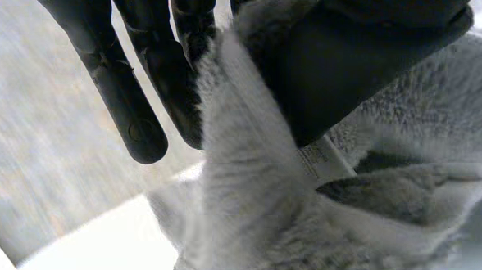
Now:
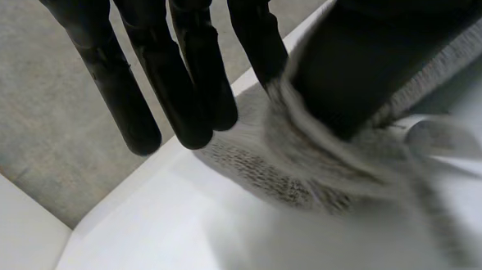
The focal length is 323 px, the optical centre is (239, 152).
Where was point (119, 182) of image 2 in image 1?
[83, 224]
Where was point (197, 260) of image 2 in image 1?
out of view
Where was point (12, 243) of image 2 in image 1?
out of view
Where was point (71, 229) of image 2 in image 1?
[14, 266]
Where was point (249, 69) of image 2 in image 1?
hidden
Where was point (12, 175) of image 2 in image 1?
out of view
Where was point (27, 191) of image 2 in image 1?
out of view
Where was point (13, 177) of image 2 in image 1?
out of view
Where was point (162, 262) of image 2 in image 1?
out of view
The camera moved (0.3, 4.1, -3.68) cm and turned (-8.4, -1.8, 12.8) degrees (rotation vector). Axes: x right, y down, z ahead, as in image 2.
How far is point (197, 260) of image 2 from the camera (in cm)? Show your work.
Match in image 1: out of view, so can't triangulate
Depth ≈ 22.5 cm
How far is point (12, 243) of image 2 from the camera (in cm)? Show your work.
Match in image 1: out of view, so can't triangulate
Depth ≈ 46.6 cm
